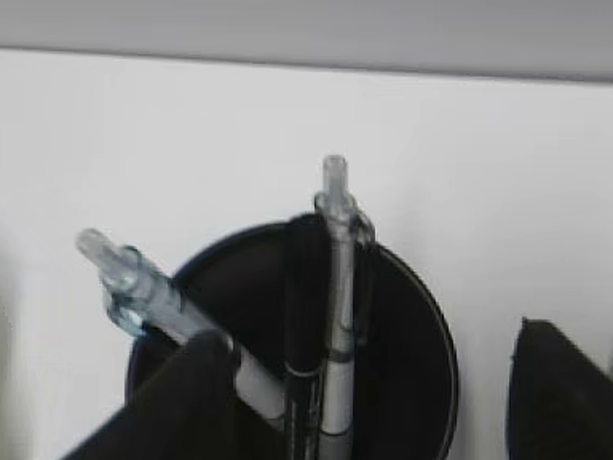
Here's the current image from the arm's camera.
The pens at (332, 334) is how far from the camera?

20.6 centimetres

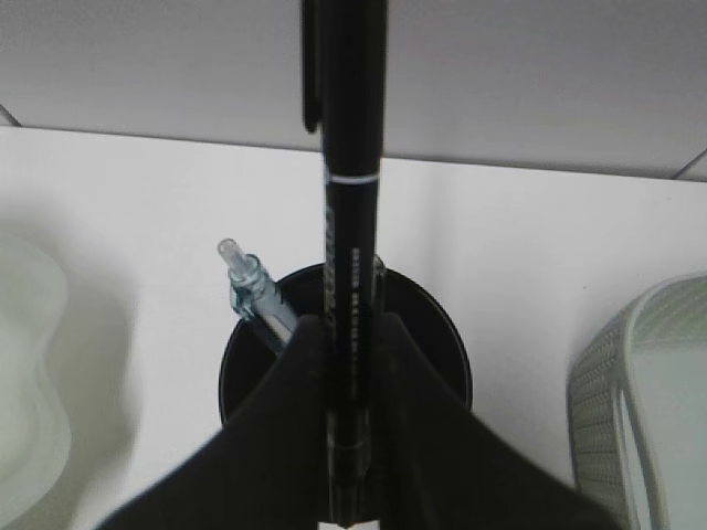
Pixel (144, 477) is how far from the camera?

25.2 centimetres

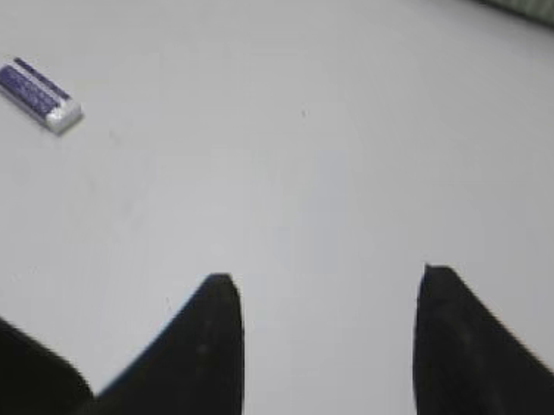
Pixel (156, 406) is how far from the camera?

8.2 centimetres

